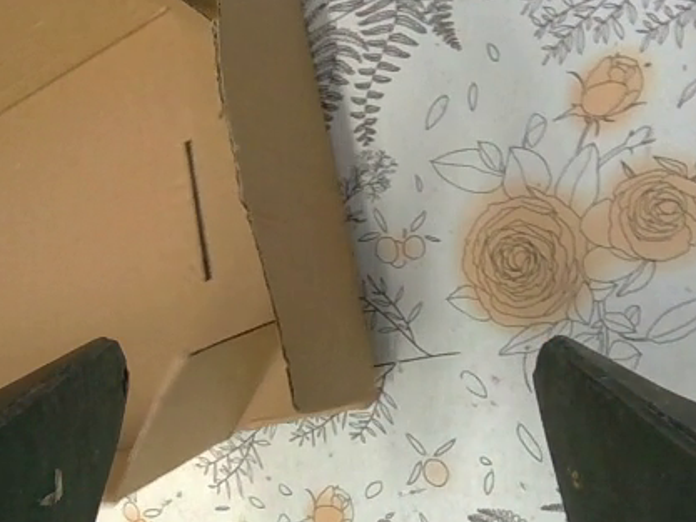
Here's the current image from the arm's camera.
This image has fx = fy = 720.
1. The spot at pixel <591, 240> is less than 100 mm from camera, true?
no
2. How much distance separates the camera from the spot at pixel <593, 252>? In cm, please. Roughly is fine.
It's roughly 22 cm from the lens.
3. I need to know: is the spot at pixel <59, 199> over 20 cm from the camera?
yes
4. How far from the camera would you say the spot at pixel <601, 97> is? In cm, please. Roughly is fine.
The camera is 21 cm from the spot at pixel <601, 97>.
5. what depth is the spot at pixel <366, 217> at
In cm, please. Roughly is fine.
26 cm or so.
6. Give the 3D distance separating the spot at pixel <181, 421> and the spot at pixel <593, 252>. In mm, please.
They're about 135 mm apart.
